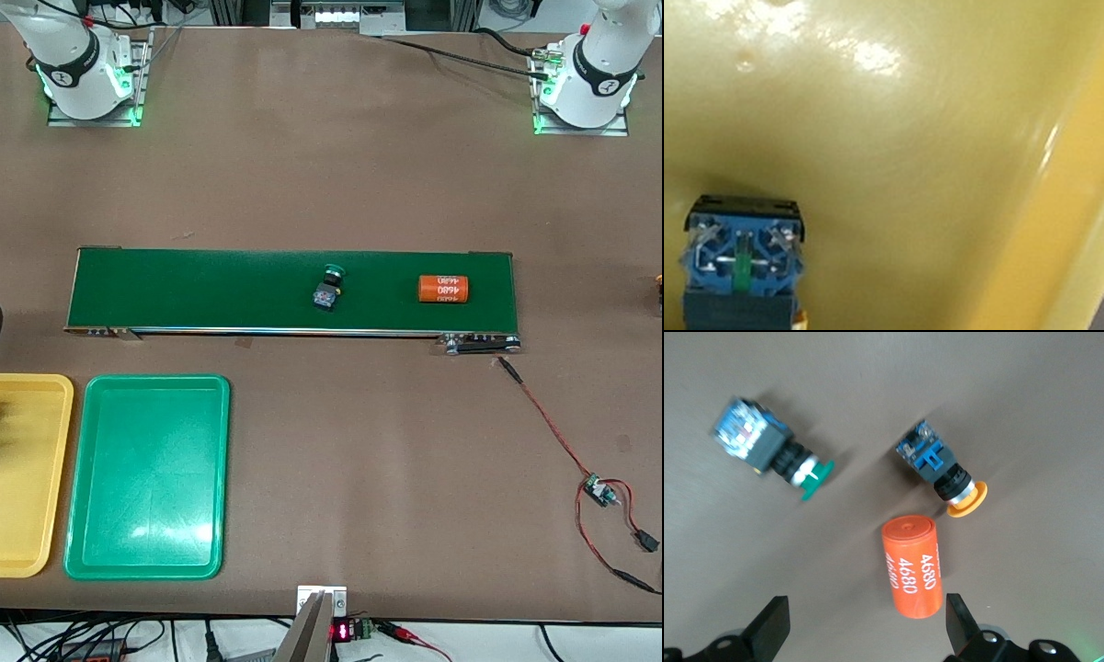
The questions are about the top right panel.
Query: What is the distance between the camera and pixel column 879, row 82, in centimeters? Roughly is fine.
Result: 21
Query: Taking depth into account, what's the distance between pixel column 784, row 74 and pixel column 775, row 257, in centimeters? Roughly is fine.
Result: 6
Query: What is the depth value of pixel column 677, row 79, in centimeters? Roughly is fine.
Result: 20
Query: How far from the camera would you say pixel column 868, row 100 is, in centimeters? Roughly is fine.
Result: 21
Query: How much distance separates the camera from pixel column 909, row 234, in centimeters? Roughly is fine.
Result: 22
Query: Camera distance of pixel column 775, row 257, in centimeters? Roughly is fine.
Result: 19
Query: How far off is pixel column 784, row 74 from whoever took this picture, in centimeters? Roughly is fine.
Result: 20
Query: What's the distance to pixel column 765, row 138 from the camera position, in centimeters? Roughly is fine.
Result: 20
